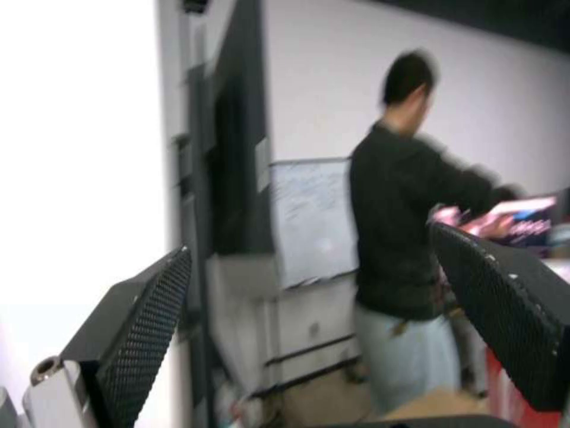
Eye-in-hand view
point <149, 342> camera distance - 89 millimetres
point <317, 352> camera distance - 2934 millimetres
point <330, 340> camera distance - 2995 millimetres
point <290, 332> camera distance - 2832 millimetres
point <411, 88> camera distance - 1084 millimetres
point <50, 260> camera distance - 516 millimetres
